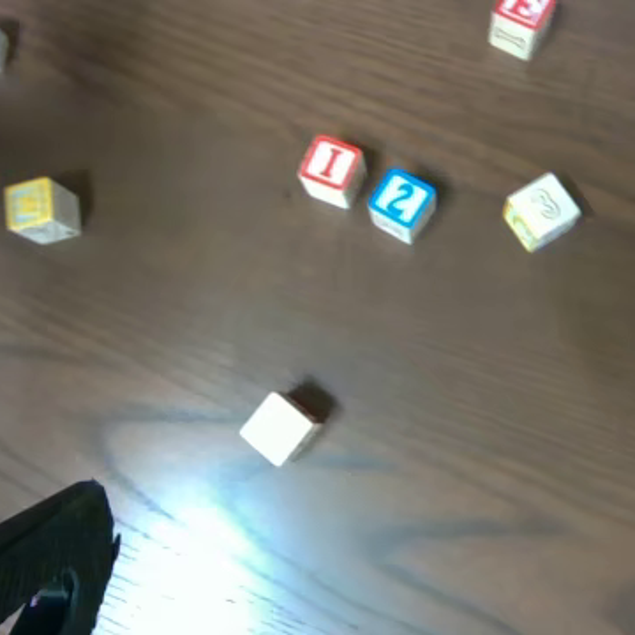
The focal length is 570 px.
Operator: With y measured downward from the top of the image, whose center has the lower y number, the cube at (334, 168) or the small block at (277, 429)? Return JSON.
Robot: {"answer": "the cube"}
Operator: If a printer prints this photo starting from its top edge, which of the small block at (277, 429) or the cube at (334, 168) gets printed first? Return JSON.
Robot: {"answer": "the cube"}
